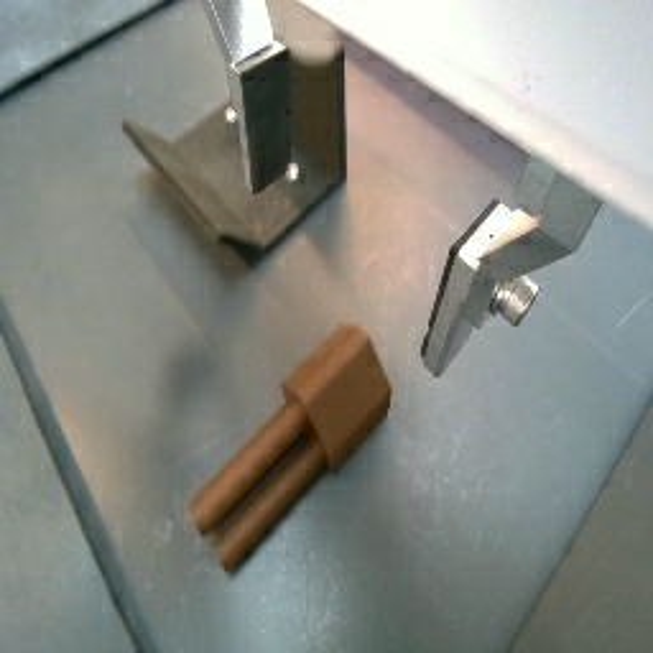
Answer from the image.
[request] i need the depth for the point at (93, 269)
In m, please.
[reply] 0.27
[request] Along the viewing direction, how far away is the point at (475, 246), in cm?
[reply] 10
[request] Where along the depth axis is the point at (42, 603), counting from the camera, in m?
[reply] 0.16
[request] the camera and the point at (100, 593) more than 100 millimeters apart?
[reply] yep
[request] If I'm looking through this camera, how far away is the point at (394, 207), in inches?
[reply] 11
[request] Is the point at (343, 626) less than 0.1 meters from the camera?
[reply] nope
